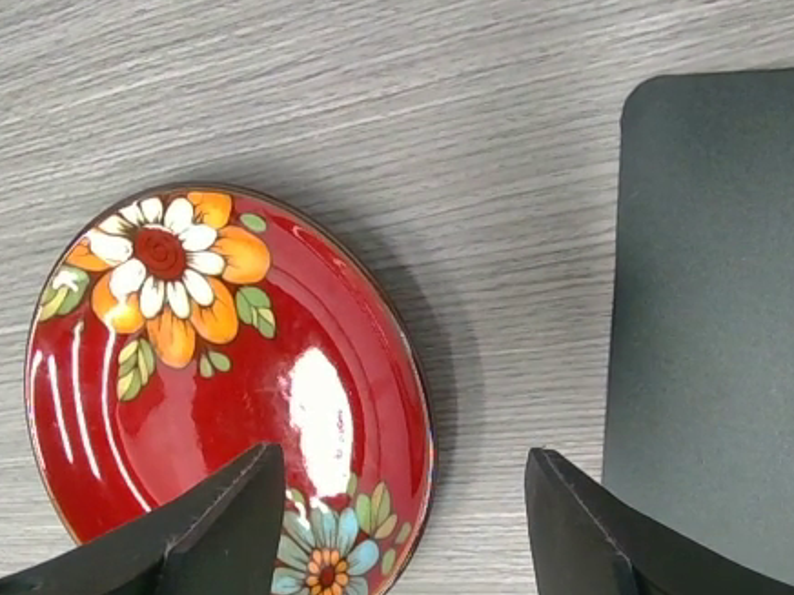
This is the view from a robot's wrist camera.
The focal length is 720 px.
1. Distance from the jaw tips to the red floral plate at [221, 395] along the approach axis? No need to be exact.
7 cm
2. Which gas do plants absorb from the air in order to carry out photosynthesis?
Plants absorb carbon dioxide for photosynthesis.
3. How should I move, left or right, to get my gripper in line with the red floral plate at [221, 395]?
left
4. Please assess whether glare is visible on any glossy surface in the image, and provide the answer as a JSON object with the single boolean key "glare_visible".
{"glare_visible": true}
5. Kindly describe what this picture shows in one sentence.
A glossy red plate decorated with flowers rests on a grey wood-grain surface beside a flat dark grey item, with two black gripper fingers visible at the bottom edge.
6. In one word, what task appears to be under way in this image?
Grasping
